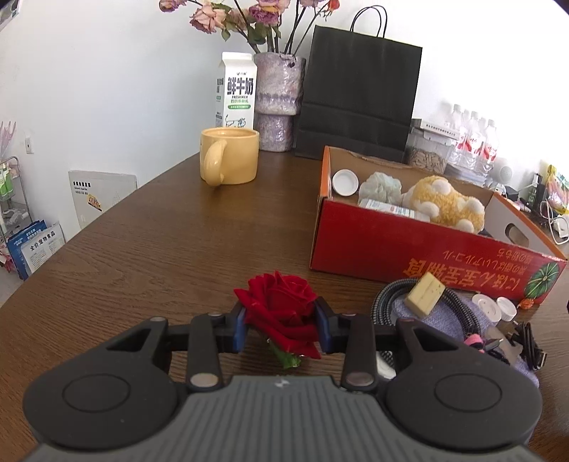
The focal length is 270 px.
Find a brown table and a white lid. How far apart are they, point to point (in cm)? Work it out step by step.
Brown table: at (160, 248), depth ≈ 24.5 cm
White lid: at (344, 182), depth ≈ 39.4 cm
Offset in the image plane ≈ 23.6 cm
Depth offset = 39.4 - 24.5 = 14.9 cm
Straight-line distance = sqrt(offset in the image plane^2 + depth offset^2) = sqrt(23.6^2 + 14.9^2) = 27.9 cm
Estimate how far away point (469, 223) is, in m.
0.255
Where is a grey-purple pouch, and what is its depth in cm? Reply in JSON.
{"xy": [440, 318], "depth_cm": 17.4}
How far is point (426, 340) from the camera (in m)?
0.082
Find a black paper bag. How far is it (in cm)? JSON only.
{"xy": [359, 92], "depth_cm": 51.1}
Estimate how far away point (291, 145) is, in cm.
62.7
